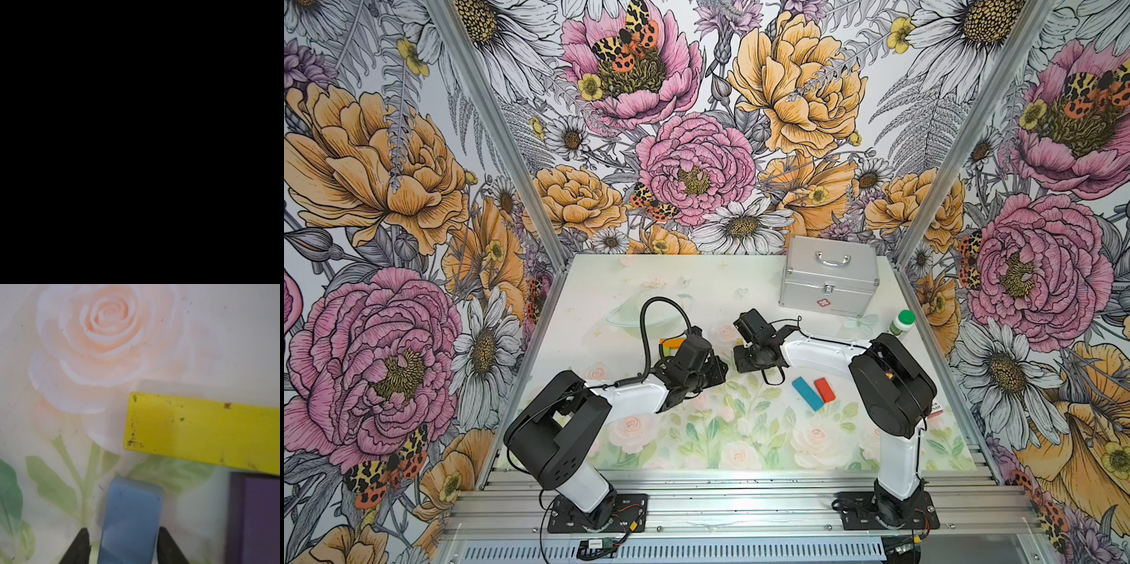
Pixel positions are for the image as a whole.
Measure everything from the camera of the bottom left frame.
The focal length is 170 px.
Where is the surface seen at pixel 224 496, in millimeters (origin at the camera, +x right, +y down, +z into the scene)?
(47, 38, 99)

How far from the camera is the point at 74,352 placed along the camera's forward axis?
10.6 cm

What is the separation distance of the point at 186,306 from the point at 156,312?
1.6cm

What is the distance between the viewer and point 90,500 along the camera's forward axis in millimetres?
103

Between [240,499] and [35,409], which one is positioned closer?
[240,499]

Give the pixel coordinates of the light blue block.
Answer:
(131, 508)

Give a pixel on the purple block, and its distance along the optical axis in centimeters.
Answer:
(272, 527), 8.5 centimeters

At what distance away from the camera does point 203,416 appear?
0.285 feet

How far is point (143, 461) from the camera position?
102 mm

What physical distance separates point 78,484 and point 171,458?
60mm

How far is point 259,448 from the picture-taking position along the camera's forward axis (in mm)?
86

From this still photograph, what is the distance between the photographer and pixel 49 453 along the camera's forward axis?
0.346 feet

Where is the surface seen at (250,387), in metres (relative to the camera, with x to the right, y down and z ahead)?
(0.058, -0.018, 0.100)

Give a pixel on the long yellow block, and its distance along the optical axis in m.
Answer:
[224, 432], 0.086 m

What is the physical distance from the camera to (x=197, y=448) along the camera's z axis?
0.087 metres

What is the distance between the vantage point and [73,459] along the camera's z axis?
0.104m

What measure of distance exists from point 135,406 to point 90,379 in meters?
0.037
